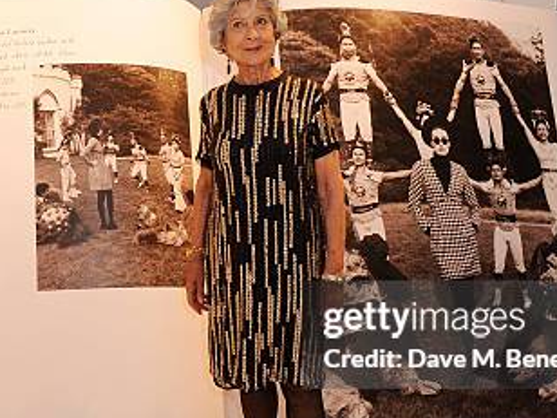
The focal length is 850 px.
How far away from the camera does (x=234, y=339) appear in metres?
2.00

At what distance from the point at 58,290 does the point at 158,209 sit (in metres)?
0.35

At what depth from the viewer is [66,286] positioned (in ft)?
7.29

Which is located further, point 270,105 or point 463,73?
point 463,73

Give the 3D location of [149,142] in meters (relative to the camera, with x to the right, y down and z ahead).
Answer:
(-0.36, -0.18, 2.32)

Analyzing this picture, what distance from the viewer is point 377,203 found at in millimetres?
2482

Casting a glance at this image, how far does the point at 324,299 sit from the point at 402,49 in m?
0.92

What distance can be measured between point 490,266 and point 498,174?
28 centimetres

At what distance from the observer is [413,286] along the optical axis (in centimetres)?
250

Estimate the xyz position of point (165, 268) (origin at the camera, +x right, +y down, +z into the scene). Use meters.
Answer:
(-0.31, 0.16, 2.30)

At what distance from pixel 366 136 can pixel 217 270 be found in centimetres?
71

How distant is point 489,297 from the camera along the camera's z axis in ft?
8.57

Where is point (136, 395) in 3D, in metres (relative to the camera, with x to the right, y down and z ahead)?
(-0.37, 0.49, 2.22)

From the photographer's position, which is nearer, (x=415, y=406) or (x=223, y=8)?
(x=223, y=8)

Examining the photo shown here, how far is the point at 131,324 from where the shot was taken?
2238 millimetres

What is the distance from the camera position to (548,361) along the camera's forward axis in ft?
8.63

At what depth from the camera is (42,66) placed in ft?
7.44

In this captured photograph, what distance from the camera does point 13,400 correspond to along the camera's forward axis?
218cm

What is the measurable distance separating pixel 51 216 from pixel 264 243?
0.64 m

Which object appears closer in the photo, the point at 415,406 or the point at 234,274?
the point at 234,274

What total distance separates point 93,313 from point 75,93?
60 centimetres
